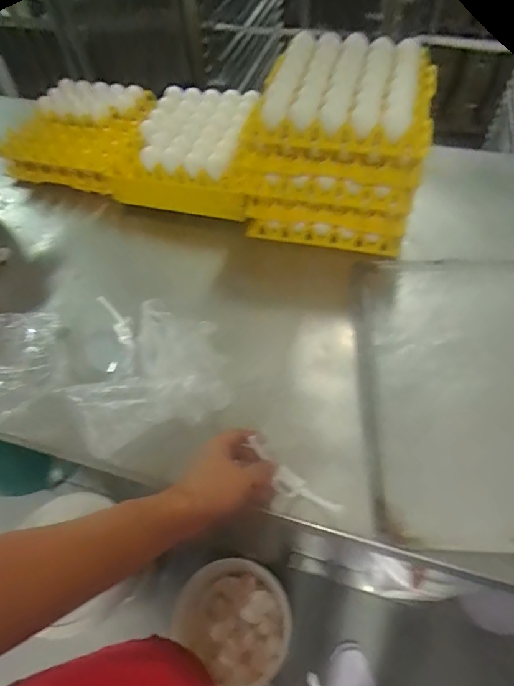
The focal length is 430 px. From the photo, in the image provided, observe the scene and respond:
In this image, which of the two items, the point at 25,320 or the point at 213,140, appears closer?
the point at 25,320

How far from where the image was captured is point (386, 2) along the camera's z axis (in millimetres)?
1029

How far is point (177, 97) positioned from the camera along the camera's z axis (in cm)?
96.7

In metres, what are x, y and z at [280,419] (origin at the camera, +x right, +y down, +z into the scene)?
(0.035, 0.111, 0.630)

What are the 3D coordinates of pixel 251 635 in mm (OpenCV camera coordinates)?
(-14, 708, 1050)

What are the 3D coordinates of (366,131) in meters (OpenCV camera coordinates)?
(0.163, -0.315, 0.647)

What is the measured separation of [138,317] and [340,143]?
0.42m

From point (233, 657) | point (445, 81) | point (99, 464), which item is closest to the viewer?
point (99, 464)

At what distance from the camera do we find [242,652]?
1031mm

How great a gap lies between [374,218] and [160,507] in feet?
1.93

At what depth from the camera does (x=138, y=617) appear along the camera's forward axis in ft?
3.24

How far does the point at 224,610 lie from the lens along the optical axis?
3.509 ft

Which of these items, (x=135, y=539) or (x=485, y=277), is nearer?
(x=135, y=539)

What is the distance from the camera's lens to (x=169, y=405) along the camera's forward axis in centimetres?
62.2

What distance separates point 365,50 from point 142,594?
1.22m

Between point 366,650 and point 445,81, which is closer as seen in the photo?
point 366,650

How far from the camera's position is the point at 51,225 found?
931 mm

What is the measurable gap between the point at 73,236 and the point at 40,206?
0.14 m

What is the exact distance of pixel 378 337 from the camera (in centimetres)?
69.6

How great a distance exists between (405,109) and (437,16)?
179.7cm

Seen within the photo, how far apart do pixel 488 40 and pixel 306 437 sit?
8.548 feet

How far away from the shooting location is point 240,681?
1.00 meters

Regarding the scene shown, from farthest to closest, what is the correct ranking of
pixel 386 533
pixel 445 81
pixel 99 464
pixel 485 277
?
pixel 445 81 → pixel 485 277 → pixel 99 464 → pixel 386 533
